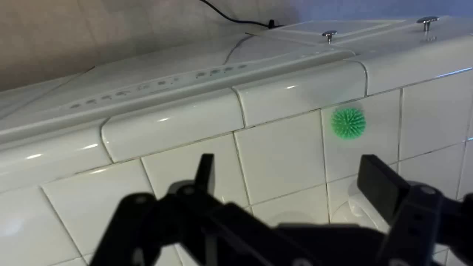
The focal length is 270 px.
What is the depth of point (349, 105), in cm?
33.9
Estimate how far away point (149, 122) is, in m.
0.30
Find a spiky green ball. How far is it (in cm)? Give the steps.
Location: (348, 123)
Edges: (348, 108), (348, 139)
Apparent size = 139 - 108 = 31 px
Physical size ≈ 3.7 cm
Distance from the camera = focal length * physical size / apparent size = 270 * 3.7 / 31 = 32.2 cm
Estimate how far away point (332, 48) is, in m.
0.41
